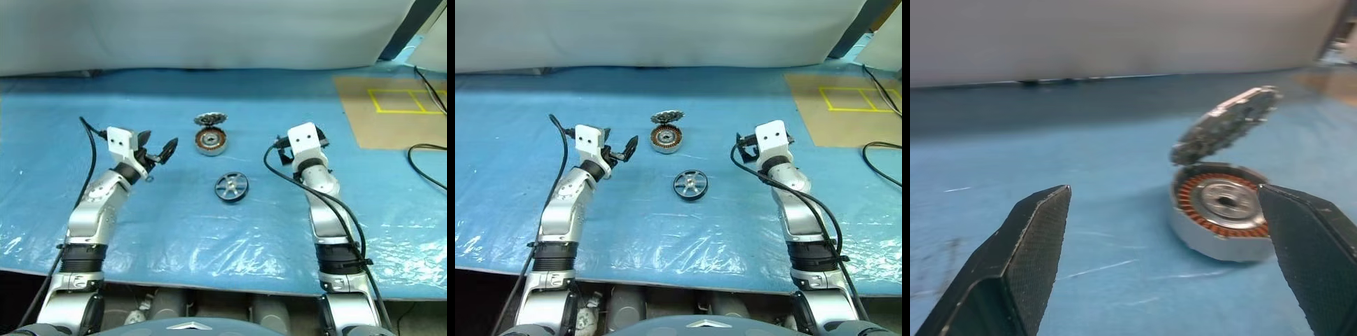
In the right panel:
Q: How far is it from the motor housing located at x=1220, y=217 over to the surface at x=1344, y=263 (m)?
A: 0.138m
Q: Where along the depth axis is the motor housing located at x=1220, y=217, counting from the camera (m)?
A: 0.198m
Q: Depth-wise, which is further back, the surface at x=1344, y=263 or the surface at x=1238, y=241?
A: the surface at x=1238, y=241
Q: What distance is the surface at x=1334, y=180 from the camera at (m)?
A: 0.303m
